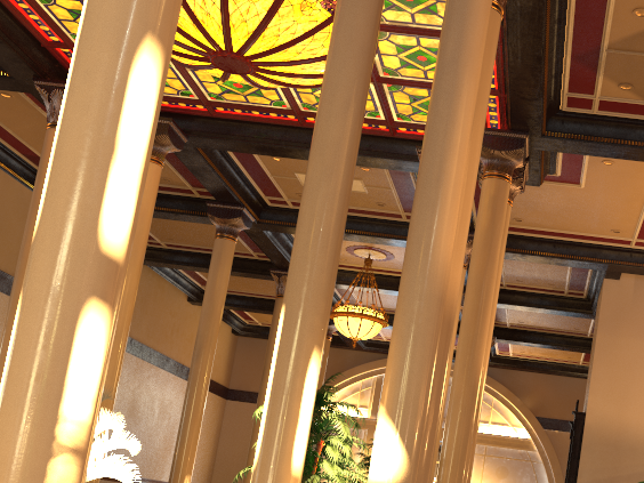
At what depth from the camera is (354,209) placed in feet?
57.3

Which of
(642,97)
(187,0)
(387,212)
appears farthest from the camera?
(387,212)

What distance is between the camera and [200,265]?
22363mm

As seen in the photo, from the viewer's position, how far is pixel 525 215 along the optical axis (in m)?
16.1

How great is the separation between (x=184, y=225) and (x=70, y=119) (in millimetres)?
16507

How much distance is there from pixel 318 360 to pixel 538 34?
4.53m

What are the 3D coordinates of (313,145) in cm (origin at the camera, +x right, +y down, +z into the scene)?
(-5, -69, 766)

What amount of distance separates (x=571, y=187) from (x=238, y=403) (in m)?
17.5

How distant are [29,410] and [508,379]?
25.8 metres

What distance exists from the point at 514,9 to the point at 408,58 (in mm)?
2218

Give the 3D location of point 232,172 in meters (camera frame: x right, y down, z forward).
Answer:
(-1.38, -1.03, 16.55)

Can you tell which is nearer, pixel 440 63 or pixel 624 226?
pixel 440 63

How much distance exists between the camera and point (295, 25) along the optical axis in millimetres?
10692

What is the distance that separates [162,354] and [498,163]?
1447 centimetres

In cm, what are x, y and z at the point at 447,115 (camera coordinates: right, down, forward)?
(91, -91, 746)

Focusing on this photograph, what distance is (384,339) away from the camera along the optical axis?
28.6 metres

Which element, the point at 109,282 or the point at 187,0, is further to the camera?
the point at 187,0

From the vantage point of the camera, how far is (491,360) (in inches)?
1101

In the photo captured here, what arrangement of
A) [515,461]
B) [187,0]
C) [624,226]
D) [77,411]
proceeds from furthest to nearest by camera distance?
[515,461], [624,226], [187,0], [77,411]

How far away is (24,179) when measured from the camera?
18.6 metres

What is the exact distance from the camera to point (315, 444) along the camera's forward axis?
8023mm

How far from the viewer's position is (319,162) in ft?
24.8
